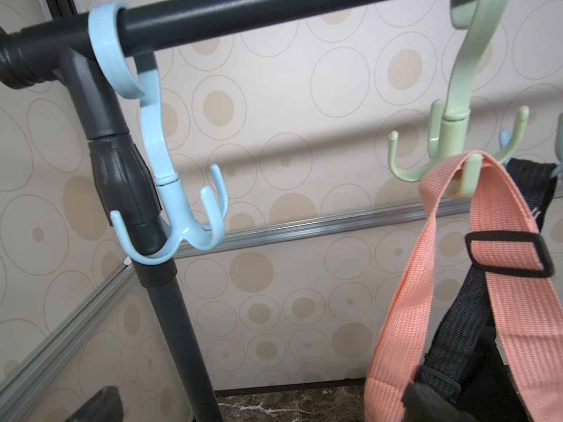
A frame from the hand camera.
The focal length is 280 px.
### Compared with the blue hook at pixel <202, 235>, does the strap at pixel <452, 351> have more room between it and the photo's top edge?
yes

### For an arm entering from the left edge of the camera's view, which of the blue hook at pixel <202, 235> or the strap at pixel <452, 351> is first in line?
the blue hook

### A curtain drawn across the picture starting from the right side would cover which first, the blue hook at pixel <202, 235> or the strap at pixel <452, 351>?
the strap

